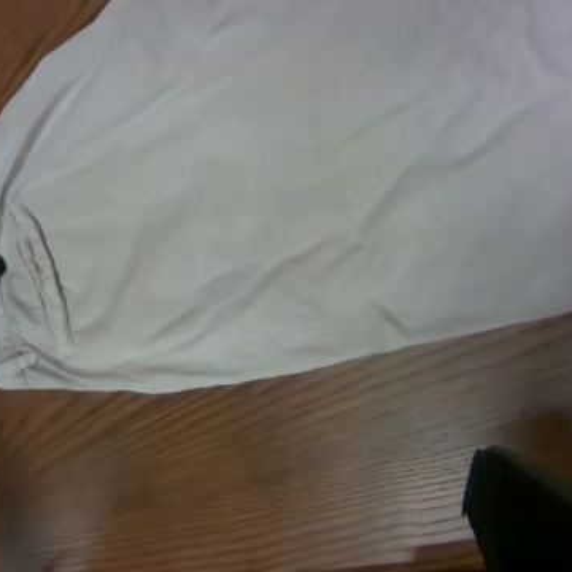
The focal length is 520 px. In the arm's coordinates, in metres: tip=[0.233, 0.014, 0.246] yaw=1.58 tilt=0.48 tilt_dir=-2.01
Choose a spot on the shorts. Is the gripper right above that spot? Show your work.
Shorts: at (361, 175)
Going straight down, the gripper lands at: (406, 258)
Error right in the image: about -0.032 m
Error up in the image: about 0.050 m
Image right, in the arm's axes = (cos(yaw), sin(yaw)) = (cos(1.58), sin(1.58)) = (-0.009, 1.000)
Image up, in the arm's axes = (-sin(yaw), cos(yaw)) = (-1.000, -0.009)
Move = error right * image right + error up * image up = -0.032 * (-0.009, 1.000) + 0.050 * (-1.000, -0.009) = (-0.050, -0.032) m
New position = tip + move = (0.233, 0.014) + (-0.050, -0.032) = (0.183, -0.018) m
Distance to move = sqrt((-0.050)^2 + (-0.032)^2) = 0.059 m
Lined up (within 0.02 m)? 0.059 >= 0.02, so no
